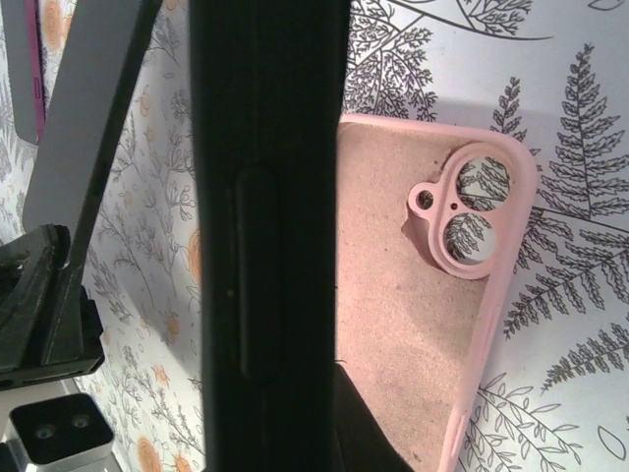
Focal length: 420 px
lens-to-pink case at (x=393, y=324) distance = 15.8 centimeters
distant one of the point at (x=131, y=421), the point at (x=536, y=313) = The point at (x=131, y=421)
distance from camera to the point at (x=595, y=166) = 11.2 centimeters
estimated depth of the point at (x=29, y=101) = 37.1 centimeters
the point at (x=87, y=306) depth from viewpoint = 27.2 centimeters
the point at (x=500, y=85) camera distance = 12.4 centimeters
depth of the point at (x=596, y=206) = 11.3 centimeters
